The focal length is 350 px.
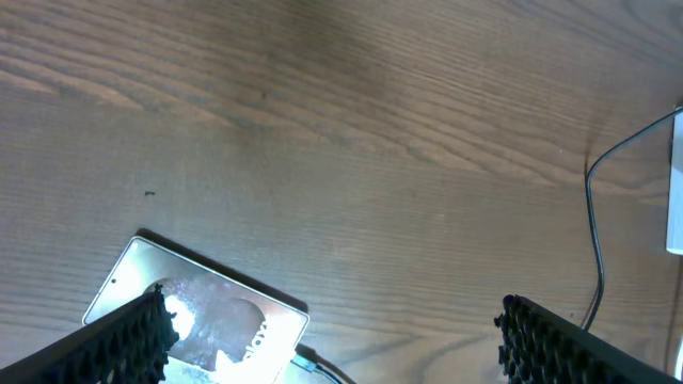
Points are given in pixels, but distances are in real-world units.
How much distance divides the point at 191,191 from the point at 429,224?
231mm

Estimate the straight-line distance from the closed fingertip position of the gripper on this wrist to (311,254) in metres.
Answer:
0.23

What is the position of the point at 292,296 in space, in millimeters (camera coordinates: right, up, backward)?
(-47, -95, -319)

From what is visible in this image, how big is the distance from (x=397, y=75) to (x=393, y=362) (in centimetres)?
29.0

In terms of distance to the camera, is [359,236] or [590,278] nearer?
[359,236]

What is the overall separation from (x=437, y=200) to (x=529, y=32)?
0.768 ft

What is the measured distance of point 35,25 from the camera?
0.26 metres

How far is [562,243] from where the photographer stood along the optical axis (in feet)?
1.37

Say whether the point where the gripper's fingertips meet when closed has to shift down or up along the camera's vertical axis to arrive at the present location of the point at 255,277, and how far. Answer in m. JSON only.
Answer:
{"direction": "down", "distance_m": 0.042}

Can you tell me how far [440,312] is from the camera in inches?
14.38

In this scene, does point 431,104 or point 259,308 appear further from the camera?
point 431,104

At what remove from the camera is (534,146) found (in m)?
0.41

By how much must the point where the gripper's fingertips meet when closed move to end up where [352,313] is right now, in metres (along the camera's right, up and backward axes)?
(0.009, -0.083, -0.241)

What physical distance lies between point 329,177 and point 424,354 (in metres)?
0.21

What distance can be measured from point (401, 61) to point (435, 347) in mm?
299

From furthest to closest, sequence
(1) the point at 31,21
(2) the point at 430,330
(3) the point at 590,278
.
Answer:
(3) the point at 590,278, (2) the point at 430,330, (1) the point at 31,21

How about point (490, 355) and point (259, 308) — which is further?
point (490, 355)

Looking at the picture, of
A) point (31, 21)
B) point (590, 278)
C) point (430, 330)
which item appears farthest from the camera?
point (590, 278)

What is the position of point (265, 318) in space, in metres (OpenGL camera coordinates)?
(-0.071, -0.113, -0.310)

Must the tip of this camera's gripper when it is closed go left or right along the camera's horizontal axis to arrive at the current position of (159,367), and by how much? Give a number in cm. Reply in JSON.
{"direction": "left", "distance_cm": 4.8}

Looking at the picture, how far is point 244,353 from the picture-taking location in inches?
11.98

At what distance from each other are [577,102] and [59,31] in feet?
1.76

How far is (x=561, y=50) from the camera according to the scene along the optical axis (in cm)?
42.0

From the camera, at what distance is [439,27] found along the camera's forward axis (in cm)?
36.7

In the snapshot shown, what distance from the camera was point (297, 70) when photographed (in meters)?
0.32

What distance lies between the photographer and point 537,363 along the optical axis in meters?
0.08

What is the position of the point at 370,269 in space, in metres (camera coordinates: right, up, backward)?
(0.026, -0.076, -0.342)
